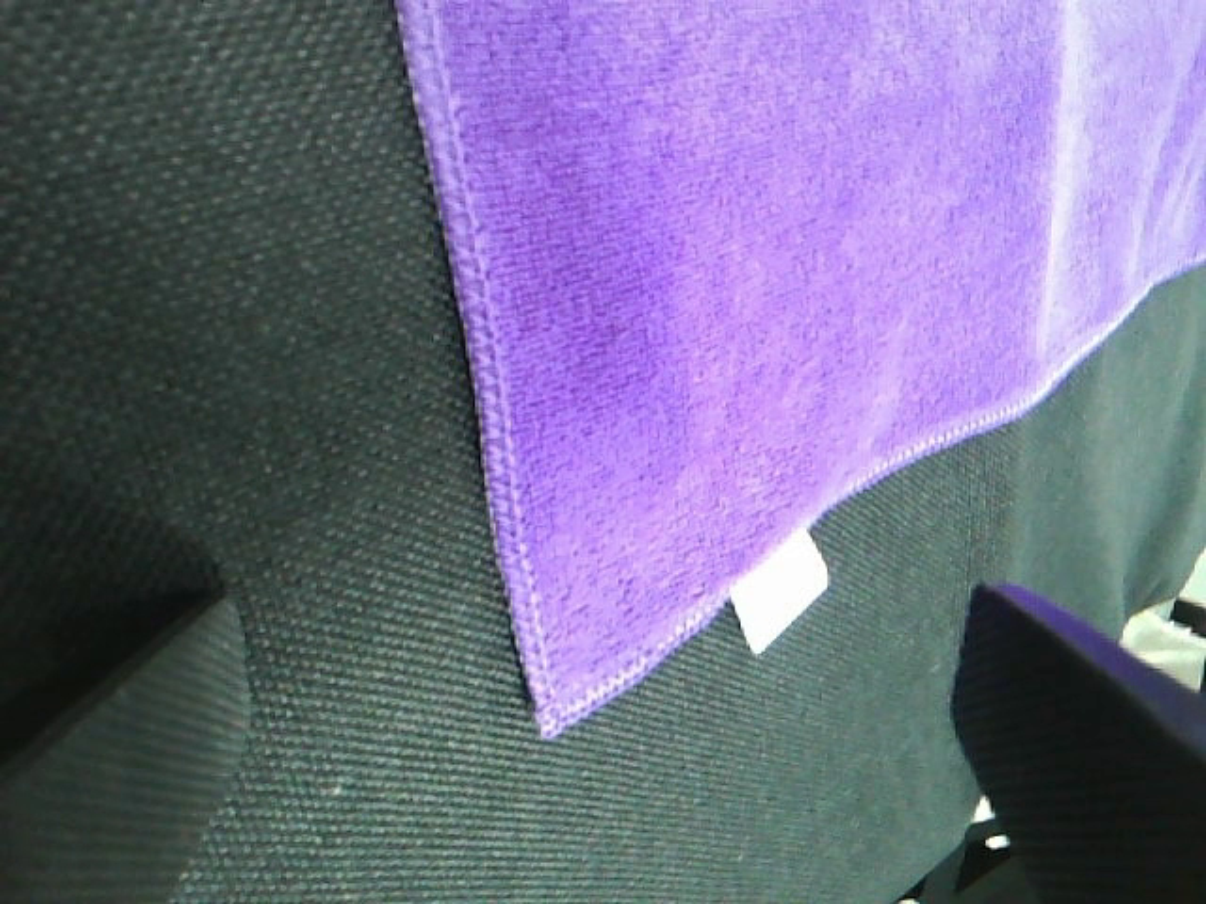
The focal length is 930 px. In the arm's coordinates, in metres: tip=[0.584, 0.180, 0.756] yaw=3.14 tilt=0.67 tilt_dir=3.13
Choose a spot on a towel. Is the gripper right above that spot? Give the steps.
Towel: pixel (777, 245)
Where the gripper would land: (477, 562)
Gap right in the picture: about 0.066 m
Gap up in the picture: about 0.041 m
Picture right, in the arm's axes = (cos(yaw), sin(yaw)) = (cos(3.14), sin(3.14)) = (-1.000, 0.002)
Picture up, in the arm's axes = (-sin(yaw), cos(yaw)) = (-0.002, -1.000)
Move = gap right * picture right + gap up * picture up = 0.066 * (-1.000, 0.002) + 0.041 * (-0.002, -1.000) = (-0.066, -0.041) m
Goal = tip + move = (0.584, 0.180) + (-0.066, -0.041) = (0.518, 0.139) m
Distance to move = sqrt((-0.066)^2 + (-0.041)^2) = 0.078 m
Lined up (within 0.02 m)? 0.078 >= 0.02, so no
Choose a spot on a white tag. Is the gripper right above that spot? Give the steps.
White tag: pixel (781, 588)
Where the gripper would land: (477, 562)
Gap right in the picture: about 0.077 m
Gap up in the picture: about -0.034 m
Picture right, in the arm's axes = (cos(yaw), sin(yaw)) = (cos(3.14), sin(3.14)) = (-1.000, 0.002)
Picture up, in the arm's axes = (-sin(yaw), cos(yaw)) = (-0.002, -1.000)
Move = gap right * picture right + gap up * picture up = 0.077 * (-1.000, 0.002) + (-0.034) * (-0.002, -1.000) = (-0.077, 0.034) m
Goal = tip + move = (0.584, 0.180) + (-0.077, 0.034) = (0.507, 0.214) m
Distance to move = sqrt((-0.077)^2 + 0.034^2) = 0.084 m
Lined up (within 0.02 m)? 0.084 >= 0.02, so no
